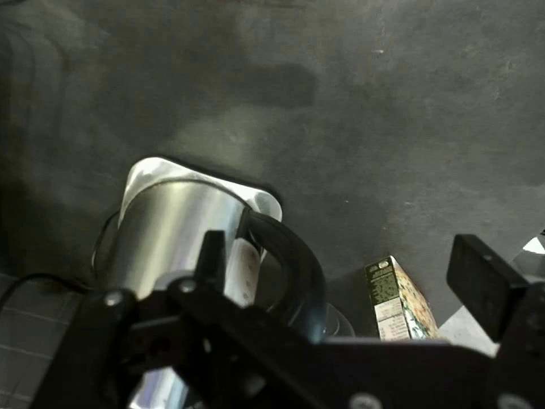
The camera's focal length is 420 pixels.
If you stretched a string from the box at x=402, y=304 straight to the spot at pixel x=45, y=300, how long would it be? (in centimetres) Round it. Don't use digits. Forty-six centimetres
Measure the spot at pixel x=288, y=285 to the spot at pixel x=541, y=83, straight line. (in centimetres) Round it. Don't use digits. Twenty-seven centimetres
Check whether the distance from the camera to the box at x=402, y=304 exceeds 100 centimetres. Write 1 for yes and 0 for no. 0
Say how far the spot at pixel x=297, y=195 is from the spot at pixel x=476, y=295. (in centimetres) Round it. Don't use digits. Thirty-one centimetres
